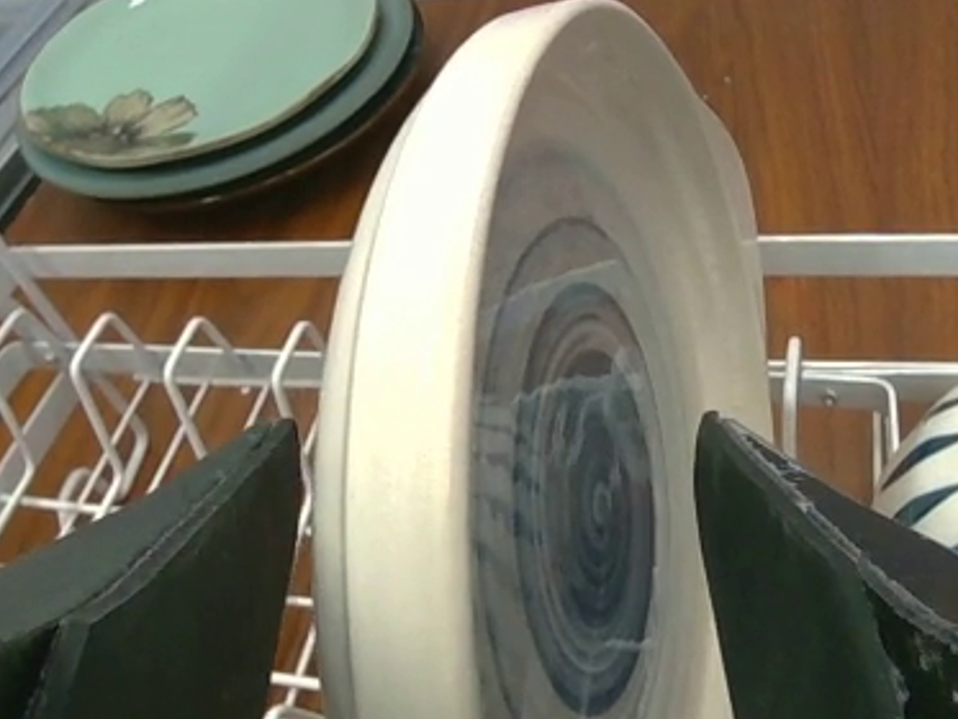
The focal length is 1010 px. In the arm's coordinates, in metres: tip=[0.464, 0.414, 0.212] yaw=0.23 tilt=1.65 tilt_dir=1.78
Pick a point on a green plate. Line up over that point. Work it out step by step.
Green plate: at (355, 96)
Going straight down, the gripper lands at: (494, 437)
Error right in the picture: about -0.099 m
Error up in the picture: about 0.334 m
Picture right, in the arm's axes = (cos(yaw), sin(yaw)) = (cos(0.23), sin(0.23)) = (0.974, 0.228)
Picture up, in the arm's axes = (-sin(yaw), cos(yaw)) = (-0.228, 0.974)
Move = error right * picture right + error up * picture up = -0.099 * (0.974, 0.228) + 0.334 * (-0.228, 0.974) = (-0.173, 0.303) m
Goal = tip + move = (0.464, 0.414) + (-0.173, 0.303) = (0.291, 0.717) m
Distance to move = sqrt((-0.173)^2 + 0.303^2) = 0.349 m
Lined up already (within 0.02 m)? 0.349 >= 0.02, so no
